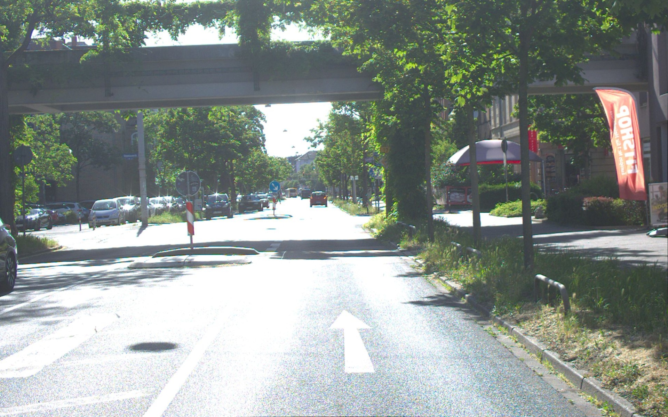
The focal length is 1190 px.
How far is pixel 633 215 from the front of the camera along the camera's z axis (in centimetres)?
2938

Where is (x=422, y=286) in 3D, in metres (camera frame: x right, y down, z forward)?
(1.38, 1.25, 18.14)

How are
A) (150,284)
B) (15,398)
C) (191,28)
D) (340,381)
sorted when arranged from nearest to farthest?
1. (15,398)
2. (340,381)
3. (150,284)
4. (191,28)

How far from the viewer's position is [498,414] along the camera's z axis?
319 inches

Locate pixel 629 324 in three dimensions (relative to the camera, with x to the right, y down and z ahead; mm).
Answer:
(2714, 1085, 10858)

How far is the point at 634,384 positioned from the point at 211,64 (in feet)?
104

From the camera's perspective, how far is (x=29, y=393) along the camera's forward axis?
901 centimetres

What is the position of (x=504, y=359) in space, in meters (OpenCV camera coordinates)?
(1.53, 1.37, 10.57)

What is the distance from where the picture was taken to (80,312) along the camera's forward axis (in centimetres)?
1534

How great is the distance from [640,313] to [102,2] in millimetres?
26861

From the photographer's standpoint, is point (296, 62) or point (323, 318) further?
point (296, 62)

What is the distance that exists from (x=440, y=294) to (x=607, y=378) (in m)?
8.23

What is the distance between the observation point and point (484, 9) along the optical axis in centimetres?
1427

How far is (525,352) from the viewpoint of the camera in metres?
11.2

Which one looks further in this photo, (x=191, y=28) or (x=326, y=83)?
(x=191, y=28)

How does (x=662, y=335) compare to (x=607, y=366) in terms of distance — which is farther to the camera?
(x=662, y=335)

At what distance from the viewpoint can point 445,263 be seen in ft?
69.4

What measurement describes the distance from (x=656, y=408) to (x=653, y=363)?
1136mm

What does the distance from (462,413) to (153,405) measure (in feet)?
7.19

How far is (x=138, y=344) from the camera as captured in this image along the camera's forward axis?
11883mm

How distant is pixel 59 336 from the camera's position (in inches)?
493

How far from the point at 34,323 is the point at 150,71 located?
2565cm

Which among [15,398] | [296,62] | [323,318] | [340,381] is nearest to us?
[15,398]
